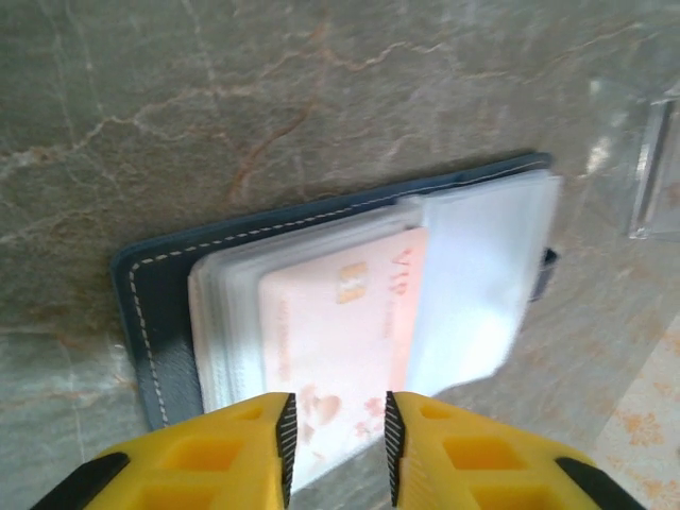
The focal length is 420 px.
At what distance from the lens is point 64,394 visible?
0.296ft

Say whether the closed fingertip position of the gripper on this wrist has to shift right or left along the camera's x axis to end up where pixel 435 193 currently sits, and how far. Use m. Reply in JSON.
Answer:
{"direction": "right", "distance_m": 0.029}

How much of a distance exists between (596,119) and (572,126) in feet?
0.067

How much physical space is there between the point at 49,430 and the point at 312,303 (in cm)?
6.5

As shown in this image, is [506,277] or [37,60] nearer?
[37,60]

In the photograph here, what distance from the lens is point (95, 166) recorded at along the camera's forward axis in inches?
2.94

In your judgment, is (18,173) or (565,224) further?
(565,224)

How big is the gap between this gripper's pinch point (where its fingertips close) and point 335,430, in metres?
0.051

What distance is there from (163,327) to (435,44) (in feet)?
0.323

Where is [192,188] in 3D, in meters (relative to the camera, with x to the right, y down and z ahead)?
(-0.030, -0.014, 0.087)

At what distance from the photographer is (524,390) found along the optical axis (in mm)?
292

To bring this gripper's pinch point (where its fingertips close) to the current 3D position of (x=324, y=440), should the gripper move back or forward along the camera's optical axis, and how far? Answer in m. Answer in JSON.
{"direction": "forward", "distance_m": 0.043}

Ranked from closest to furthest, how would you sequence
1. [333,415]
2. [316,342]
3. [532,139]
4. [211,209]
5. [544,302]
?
[211,209] → [316,342] → [333,415] → [532,139] → [544,302]

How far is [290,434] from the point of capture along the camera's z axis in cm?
8.8

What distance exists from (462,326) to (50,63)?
0.149 meters

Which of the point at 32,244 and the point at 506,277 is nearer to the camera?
the point at 32,244

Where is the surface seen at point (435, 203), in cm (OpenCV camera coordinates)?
(3.0, -1.6, 12.5)

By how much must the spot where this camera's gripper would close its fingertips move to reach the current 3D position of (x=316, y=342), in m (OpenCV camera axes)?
(-0.006, -0.011, 0.019)

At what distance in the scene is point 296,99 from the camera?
93 millimetres

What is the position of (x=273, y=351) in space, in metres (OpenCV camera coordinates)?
(-0.015, 0.024, 0.105)

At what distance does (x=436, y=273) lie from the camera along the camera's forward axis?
0.139 metres

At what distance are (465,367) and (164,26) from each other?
0.166 metres

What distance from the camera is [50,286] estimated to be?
79 mm

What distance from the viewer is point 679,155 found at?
0.769 feet

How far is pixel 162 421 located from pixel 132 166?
66 millimetres

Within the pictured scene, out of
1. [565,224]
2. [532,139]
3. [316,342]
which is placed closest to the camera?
[316,342]

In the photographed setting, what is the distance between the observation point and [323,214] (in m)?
0.109
